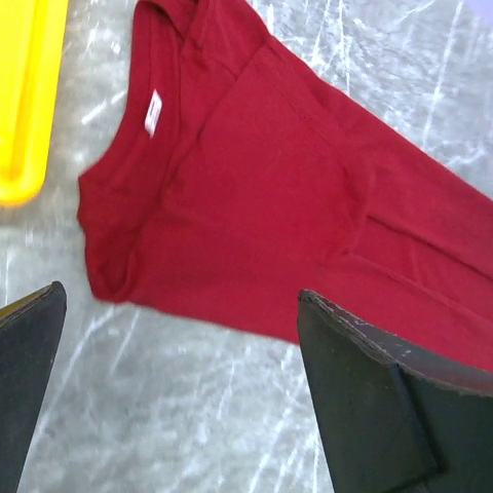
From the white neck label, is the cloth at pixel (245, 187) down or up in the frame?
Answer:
down
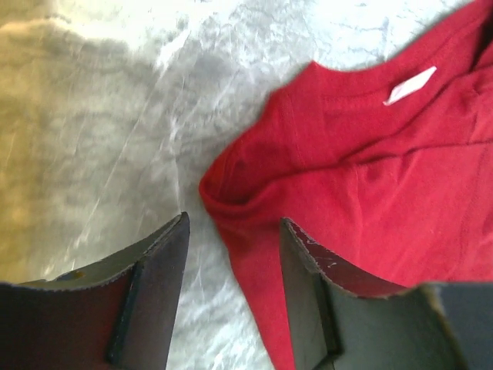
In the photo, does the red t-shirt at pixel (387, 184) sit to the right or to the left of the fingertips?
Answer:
right
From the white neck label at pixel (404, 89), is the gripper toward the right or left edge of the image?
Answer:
left
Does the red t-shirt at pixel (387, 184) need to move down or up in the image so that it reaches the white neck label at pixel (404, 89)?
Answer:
up
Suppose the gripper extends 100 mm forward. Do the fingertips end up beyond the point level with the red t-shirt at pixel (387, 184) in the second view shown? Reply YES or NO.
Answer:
YES.
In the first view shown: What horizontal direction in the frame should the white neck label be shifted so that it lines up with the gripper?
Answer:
right
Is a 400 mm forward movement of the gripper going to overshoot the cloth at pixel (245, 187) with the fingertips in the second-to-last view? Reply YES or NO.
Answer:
YES.
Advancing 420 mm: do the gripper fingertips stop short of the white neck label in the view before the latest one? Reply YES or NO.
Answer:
NO.
